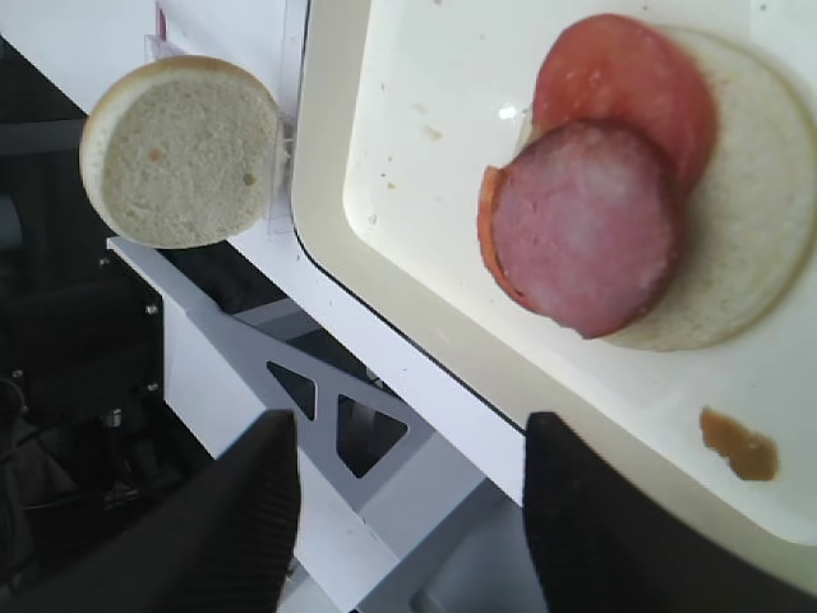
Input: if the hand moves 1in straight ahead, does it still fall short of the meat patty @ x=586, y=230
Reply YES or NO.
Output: YES
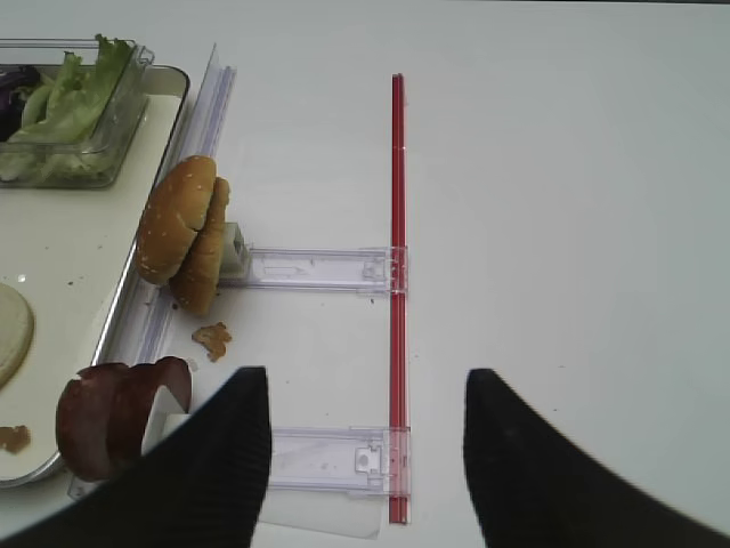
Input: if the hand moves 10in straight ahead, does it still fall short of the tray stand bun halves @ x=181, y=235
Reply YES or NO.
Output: NO
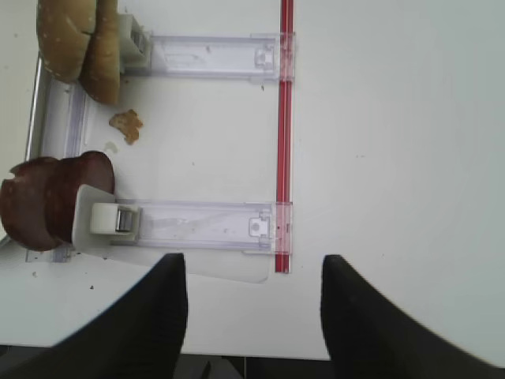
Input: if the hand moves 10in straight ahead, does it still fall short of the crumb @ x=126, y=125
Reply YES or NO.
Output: NO
